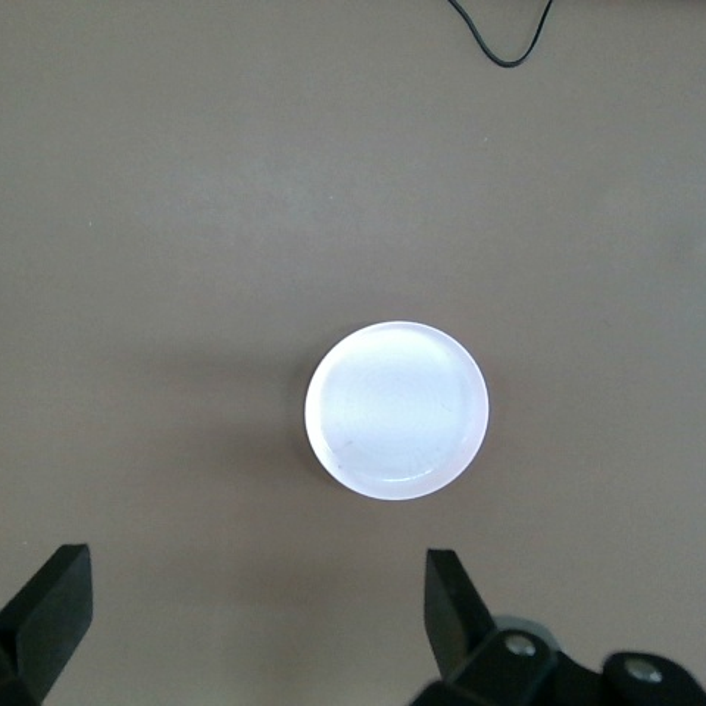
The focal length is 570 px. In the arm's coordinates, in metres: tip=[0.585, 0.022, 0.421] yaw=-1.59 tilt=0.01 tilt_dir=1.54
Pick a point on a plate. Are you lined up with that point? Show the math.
Plate: at (396, 411)
Spot straight below the gripper: (291, 365)
Offset right in the image ~ 0.107 m
Offset up in the image ~ -0.049 m
Image right, in the arm's axes = (cos(yaw), sin(yaw)) = (cos(-1.59), sin(-1.59)) = (-0.019, -1.000)
Image up, in the arm's axes = (-sin(yaw), cos(yaw)) = (1.000, -0.019)
Move = offset right * image right + offset up * image up = 0.107 * (-0.019, -1.000) + (-0.049) * (1.000, -0.019) = (-0.051, -0.106) m
New position = tip + move = (0.585, 0.022) + (-0.051, -0.106) = (0.534, -0.084) m
Length of the move = sqrt((-0.051)**2 + (-0.106)**2) = 0.118 m
Lined up (within 0.02 m)? 0.118 >= 0.02, so no
